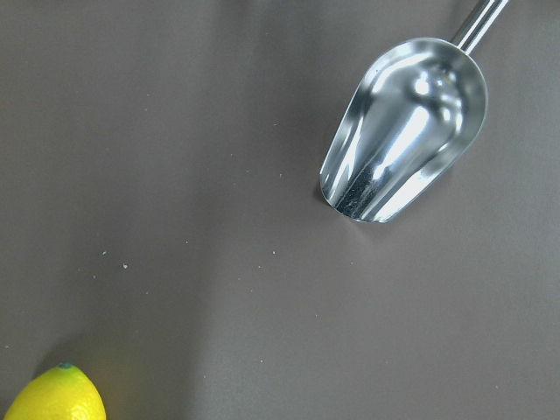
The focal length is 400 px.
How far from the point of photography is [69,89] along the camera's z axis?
32.3 cm

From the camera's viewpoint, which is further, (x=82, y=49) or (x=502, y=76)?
(x=502, y=76)

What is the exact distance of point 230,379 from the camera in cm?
32.0

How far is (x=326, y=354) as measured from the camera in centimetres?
32.6

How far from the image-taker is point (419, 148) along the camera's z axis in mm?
321

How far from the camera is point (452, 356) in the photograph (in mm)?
334

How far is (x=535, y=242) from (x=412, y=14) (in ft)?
0.73

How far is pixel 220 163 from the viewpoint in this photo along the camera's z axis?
0.33m

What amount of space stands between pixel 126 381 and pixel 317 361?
0.15 meters

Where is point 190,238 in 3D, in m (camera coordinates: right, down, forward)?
(-0.073, 0.024, 0.323)

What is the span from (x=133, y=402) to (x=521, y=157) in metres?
0.38

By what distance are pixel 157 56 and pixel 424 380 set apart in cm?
34.3

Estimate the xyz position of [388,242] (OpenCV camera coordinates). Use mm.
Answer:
(89, 28, 335)

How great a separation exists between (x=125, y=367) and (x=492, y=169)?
13.43 inches

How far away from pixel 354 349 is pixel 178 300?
14.7 centimetres

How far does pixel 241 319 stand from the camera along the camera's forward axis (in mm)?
323

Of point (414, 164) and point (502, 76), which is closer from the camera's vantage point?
point (414, 164)

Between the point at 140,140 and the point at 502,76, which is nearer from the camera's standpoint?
the point at 140,140

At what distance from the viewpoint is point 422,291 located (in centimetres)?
33.5

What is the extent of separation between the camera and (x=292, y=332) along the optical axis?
32.5 centimetres

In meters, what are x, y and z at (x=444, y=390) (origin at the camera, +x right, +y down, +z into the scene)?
(0.134, 0.150, 0.332)
